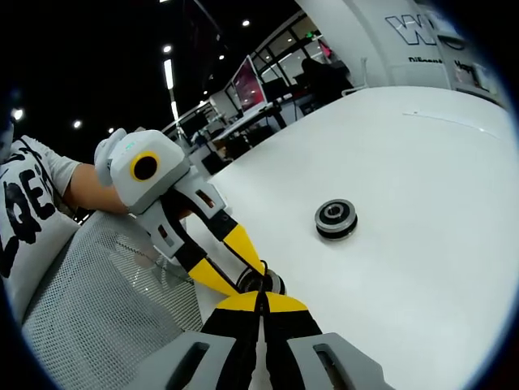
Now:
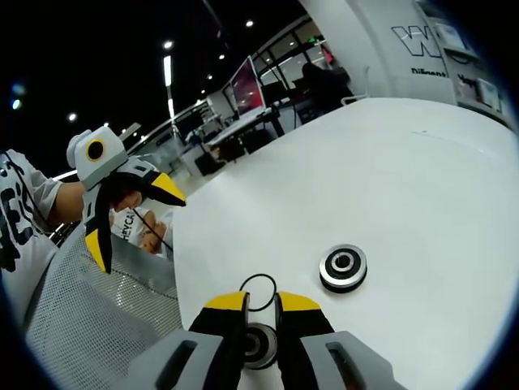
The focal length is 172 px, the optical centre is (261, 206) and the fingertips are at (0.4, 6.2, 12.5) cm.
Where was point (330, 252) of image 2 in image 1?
[323, 205]
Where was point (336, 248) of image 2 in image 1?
[328, 202]
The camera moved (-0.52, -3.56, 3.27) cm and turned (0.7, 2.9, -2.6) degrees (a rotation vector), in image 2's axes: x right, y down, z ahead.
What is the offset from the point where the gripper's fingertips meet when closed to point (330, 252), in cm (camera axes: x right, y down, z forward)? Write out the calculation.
Same point in image 1: (323, 205)
Lens distortion: too large to triangulate
Depth by eye: about 13.8 cm
Right of the camera: about 6.0 cm
Down from the camera: about 4.0 cm
Offset = (right, down, depth) - fingertips = (6.0, 4.0, 13.8) - (0.4, 6.2, 12.5) = (5.6, -2.2, 1.3) cm
Would closing now pinch that exact spot? no
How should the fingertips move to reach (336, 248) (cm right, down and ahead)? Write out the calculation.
Same point in image 1: (328, 202)
Lens distortion: too large to triangulate
Depth by eye: about 13.8 cm
Right of the camera: about 6.5 cm
Down from the camera: about 3.6 cm
Offset = (right, down, depth) - fingertips = (6.5, 3.6, 13.8) - (0.4, 6.2, 12.5) = (6.1, -2.6, 1.3) cm
Would closing now pinch that exact spot? no
